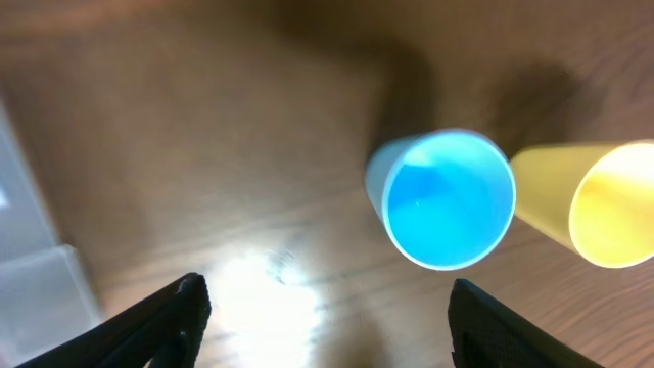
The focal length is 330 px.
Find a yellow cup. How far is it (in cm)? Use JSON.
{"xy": [568, 180], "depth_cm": 19.6}
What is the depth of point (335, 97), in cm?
24.6
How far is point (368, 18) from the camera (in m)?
0.239
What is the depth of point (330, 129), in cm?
25.0
